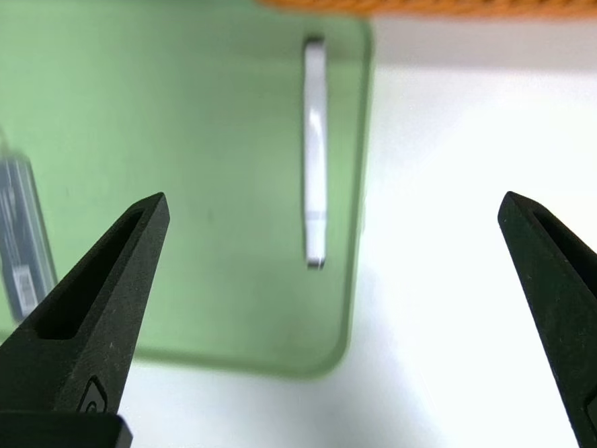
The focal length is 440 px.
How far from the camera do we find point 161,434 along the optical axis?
34.7 centimetres

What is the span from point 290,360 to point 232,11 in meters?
0.255

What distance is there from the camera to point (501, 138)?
0.297 metres

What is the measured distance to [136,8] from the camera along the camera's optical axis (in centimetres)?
30.7

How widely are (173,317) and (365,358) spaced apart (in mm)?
148

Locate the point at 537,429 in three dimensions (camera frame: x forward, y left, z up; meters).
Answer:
(0.317, -0.174, -0.150)

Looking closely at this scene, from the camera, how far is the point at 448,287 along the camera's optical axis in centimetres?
31.2

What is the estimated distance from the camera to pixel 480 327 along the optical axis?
0.313 meters

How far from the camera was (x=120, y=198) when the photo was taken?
12.79 inches

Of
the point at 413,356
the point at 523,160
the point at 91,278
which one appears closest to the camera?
the point at 91,278

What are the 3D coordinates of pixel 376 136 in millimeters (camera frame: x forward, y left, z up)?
(305, -54, 61)

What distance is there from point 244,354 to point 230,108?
0.600 ft

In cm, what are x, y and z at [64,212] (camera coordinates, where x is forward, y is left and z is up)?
(33.0, 17.8, 0.9)

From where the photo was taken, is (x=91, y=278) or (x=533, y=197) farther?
(x=533, y=197)

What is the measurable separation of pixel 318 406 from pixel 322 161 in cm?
18.5

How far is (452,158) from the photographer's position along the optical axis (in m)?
0.301

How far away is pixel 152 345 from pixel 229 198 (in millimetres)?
131

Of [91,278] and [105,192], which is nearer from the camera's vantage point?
[91,278]

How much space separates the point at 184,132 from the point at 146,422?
0.232 meters

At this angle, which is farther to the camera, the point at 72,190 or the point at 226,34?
the point at 72,190

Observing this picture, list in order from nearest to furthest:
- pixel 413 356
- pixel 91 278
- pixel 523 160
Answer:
1. pixel 91 278
2. pixel 523 160
3. pixel 413 356

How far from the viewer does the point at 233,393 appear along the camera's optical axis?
33.7 centimetres

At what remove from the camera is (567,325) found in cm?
8.6
